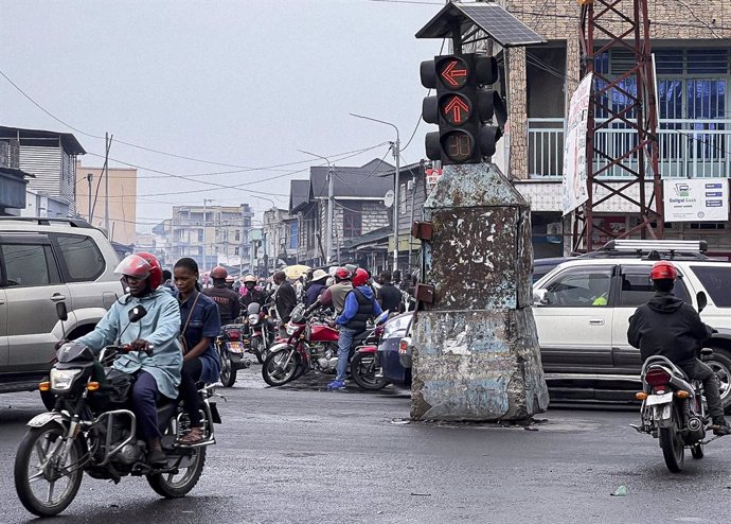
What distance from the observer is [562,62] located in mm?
30734

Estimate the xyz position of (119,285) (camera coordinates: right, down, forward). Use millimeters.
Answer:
(-2756, 267, 14484)

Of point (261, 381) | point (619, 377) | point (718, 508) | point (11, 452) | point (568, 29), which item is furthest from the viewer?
point (568, 29)

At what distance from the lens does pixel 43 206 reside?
67.5 m

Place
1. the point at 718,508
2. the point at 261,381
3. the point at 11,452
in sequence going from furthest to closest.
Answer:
the point at 261,381, the point at 11,452, the point at 718,508

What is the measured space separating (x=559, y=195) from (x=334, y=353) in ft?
36.2

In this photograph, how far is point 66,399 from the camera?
7863mm

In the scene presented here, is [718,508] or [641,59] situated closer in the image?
[718,508]

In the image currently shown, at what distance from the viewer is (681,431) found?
10438mm

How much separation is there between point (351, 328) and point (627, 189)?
12062 millimetres

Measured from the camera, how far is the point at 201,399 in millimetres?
8898

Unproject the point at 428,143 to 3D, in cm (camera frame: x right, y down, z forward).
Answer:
(69, -129, 1417)

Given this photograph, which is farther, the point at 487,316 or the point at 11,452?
the point at 487,316

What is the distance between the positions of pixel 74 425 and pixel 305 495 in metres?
1.86

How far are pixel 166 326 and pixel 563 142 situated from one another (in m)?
23.3

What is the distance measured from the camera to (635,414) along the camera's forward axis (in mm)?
16141

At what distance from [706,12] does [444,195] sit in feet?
56.6

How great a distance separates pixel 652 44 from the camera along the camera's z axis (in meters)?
29.8

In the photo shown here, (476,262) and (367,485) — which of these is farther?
(476,262)

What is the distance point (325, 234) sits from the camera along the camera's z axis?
75.0 meters

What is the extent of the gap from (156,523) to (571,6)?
77.4 feet

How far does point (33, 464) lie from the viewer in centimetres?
768

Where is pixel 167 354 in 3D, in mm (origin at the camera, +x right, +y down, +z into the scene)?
(-1284, 602, 8414)
